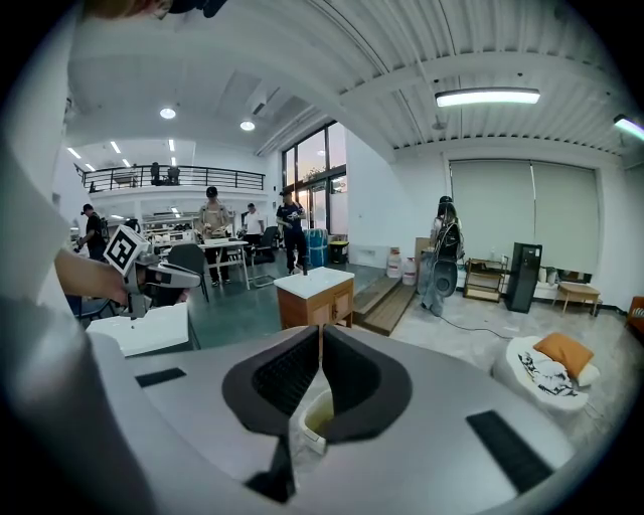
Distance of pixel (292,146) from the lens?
about 5.50m
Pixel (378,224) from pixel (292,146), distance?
about 5.07m
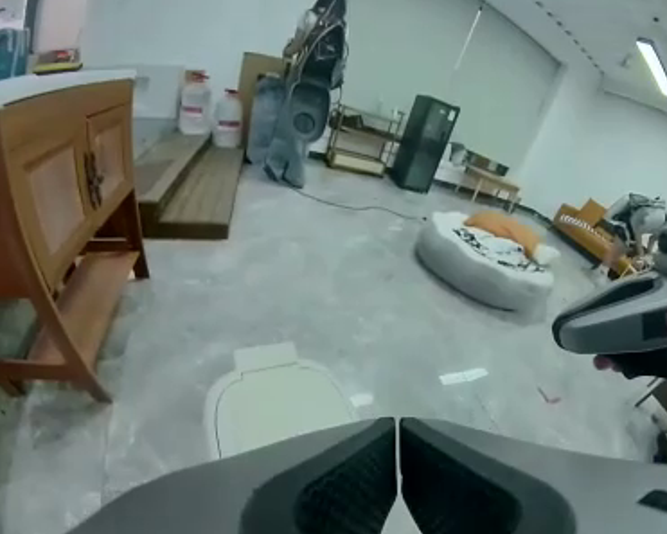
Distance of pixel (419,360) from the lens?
about 0.98m
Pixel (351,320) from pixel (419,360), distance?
about 0.32m
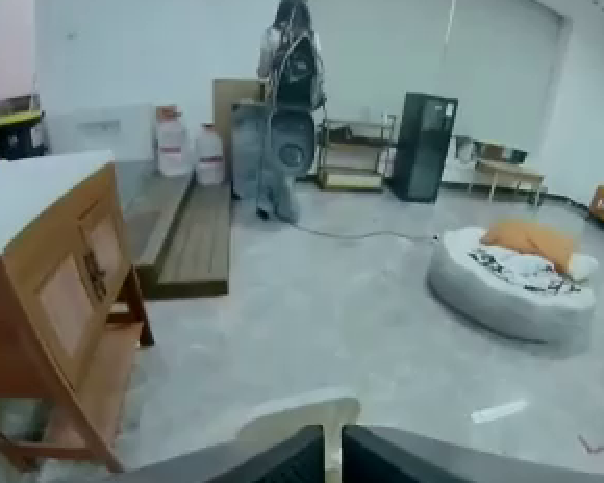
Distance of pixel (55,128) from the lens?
about 2.44m
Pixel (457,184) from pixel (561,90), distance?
about 1.97m
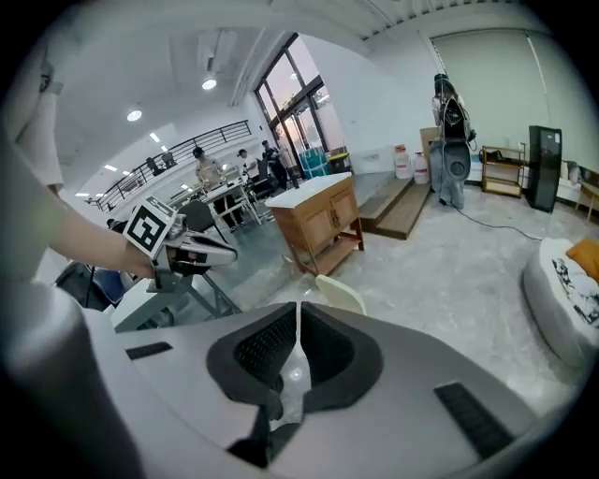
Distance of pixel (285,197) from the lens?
about 0.98m
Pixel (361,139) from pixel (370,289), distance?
about 3.04m
